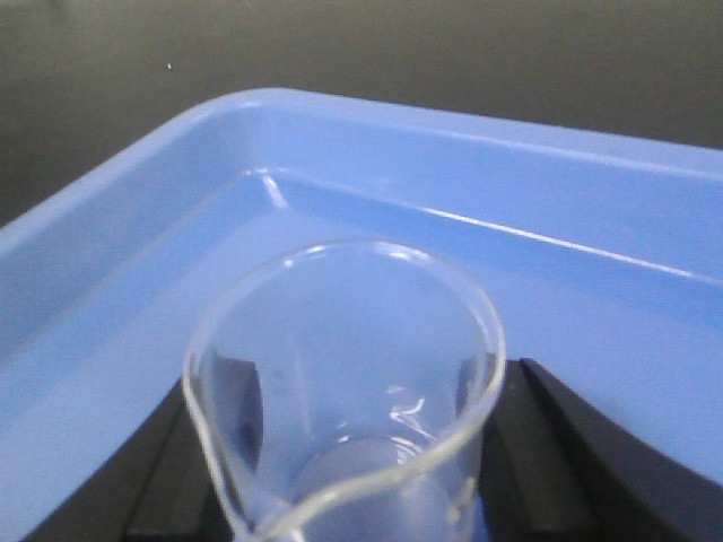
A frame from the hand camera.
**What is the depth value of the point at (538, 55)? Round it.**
~33 centimetres

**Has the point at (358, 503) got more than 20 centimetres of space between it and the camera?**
nope

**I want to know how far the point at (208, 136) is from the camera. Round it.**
~24 centimetres

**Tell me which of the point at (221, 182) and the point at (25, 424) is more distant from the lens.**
the point at (221, 182)

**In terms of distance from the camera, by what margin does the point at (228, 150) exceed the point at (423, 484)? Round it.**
~16 centimetres

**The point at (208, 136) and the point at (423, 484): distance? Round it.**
~19 centimetres

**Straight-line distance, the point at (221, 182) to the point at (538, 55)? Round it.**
~21 centimetres

